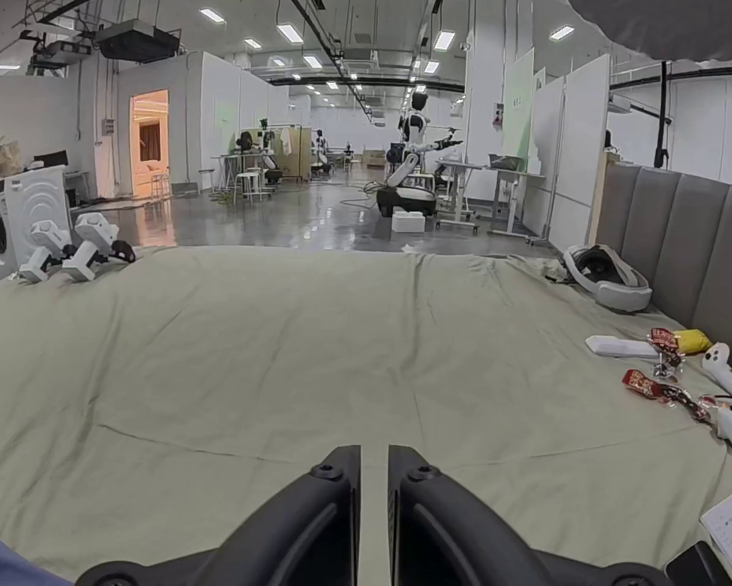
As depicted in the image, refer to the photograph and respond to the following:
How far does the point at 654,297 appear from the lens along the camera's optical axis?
689 mm

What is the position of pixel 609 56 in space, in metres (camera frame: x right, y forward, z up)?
(1.782, 1.784, 1.776)

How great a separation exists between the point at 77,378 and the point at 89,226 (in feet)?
1.968

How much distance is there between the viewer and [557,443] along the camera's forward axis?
1.118 ft

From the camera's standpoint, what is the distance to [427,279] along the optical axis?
0.821m

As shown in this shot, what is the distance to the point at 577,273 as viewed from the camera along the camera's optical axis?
0.777m

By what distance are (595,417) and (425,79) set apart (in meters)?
7.574

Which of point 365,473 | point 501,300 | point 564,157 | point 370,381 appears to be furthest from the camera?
point 564,157

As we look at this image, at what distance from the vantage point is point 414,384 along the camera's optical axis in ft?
1.470

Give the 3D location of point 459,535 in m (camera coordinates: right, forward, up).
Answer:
(0.019, 0.059, -0.050)

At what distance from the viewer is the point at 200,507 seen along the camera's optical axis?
25.2 centimetres

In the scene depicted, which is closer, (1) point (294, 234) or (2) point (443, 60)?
(1) point (294, 234)

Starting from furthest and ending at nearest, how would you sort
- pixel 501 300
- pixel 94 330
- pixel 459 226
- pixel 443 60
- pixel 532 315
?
pixel 443 60 → pixel 459 226 → pixel 501 300 → pixel 532 315 → pixel 94 330

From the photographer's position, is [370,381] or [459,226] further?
[459,226]

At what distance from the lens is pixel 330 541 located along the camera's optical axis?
7.1cm

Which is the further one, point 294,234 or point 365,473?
point 294,234

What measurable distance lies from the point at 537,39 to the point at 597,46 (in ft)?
4.763

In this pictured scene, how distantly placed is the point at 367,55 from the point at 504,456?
8.041m

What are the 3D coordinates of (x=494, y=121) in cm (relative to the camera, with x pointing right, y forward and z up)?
(212.9, 519.5, 289.1)

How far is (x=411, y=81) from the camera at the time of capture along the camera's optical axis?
6331 millimetres

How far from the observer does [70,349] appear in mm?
450

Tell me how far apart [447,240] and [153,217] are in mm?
4222

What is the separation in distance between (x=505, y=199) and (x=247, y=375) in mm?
4977
